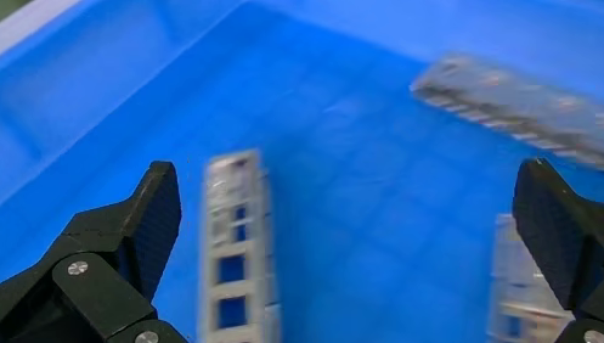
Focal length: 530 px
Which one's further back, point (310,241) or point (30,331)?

Point (310,241)

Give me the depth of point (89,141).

Roughly 370 mm

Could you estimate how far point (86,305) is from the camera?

Roughly 96 mm

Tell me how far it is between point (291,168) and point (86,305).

Roughly 234 mm

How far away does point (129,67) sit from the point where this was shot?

Roughly 383 mm

